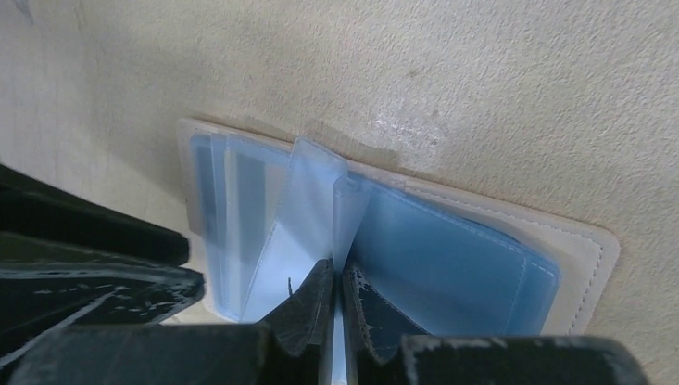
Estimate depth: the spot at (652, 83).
Relative to the camera, the spot at (652, 83) sits at a depth of 86 mm.
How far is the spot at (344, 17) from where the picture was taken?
The estimated depth of the spot at (344, 17) from the camera is 117 mm.
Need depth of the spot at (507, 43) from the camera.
The camera sees the spot at (507, 43) at a depth of 97 mm.
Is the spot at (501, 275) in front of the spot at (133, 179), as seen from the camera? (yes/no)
Yes
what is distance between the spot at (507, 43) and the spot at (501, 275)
The spot at (507, 43) and the spot at (501, 275) sit about 65 mm from each other.
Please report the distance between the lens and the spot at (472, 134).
The depth of the spot at (472, 134) is 110 mm.
